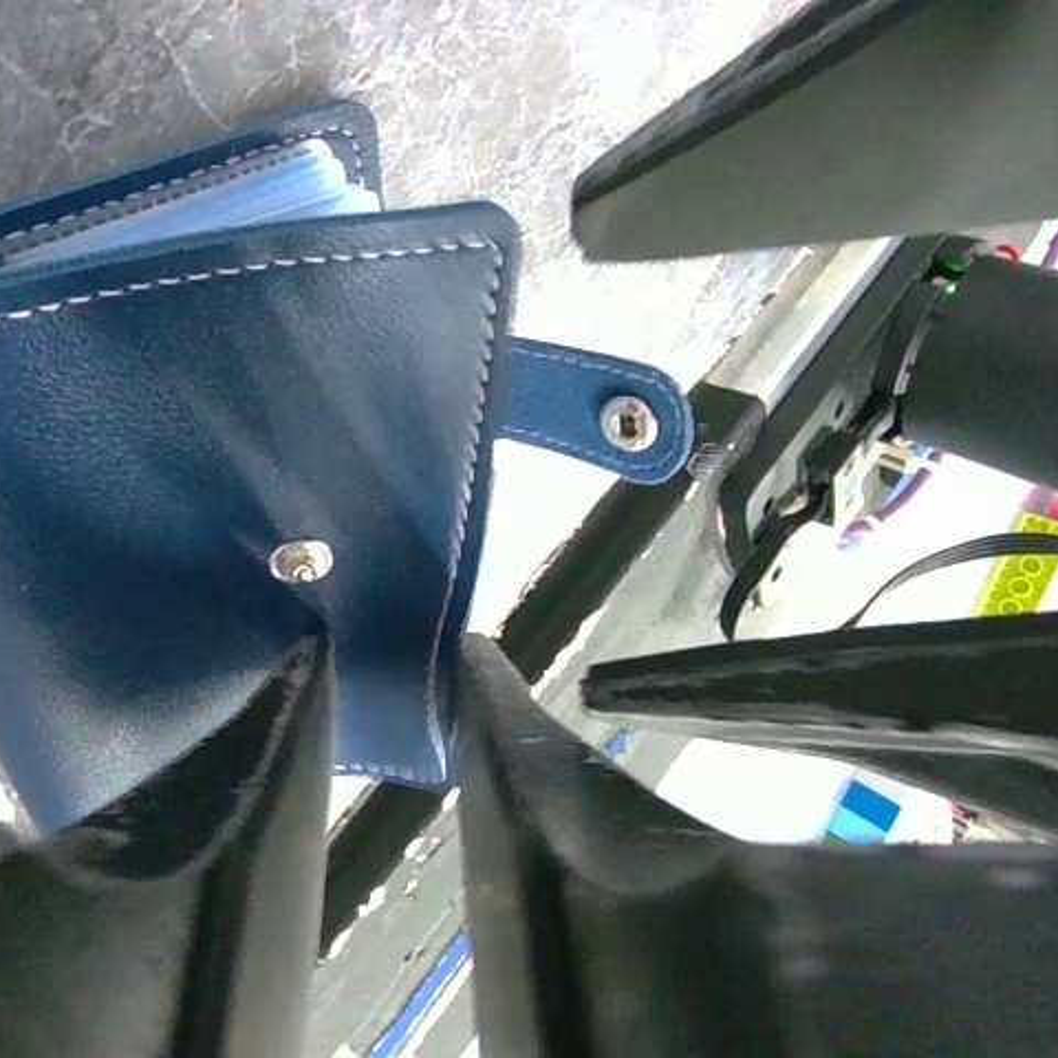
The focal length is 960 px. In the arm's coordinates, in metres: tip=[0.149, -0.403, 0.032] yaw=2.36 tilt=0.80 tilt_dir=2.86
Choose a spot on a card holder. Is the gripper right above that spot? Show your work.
Card holder: pixel (177, 424)
Spot straight below the gripper: (390, 650)
Gap right in the image ~ -0.032 m
Gap up in the image ~ 0.047 m
Image right, in the arm's axes = (cos(yaw), sin(yaw)) = (cos(2.36), sin(2.36)) = (-0.710, 0.704)
Image up, in the arm's axes = (-sin(yaw), cos(yaw)) = (-0.704, -0.710)
Move = gap right * image right + gap up * image up = -0.032 * (-0.710, 0.704) + 0.047 * (-0.704, -0.710) = (-0.010, -0.056) m
Target = tip + move = (0.149, -0.403) + (-0.010, -0.056) = (0.139, -0.459) m
Distance to move = sqrt((-0.010)**2 + (-0.056)**2) = 0.057 m
Lined up (within 0.02 m)? 0.057 >= 0.02, so no
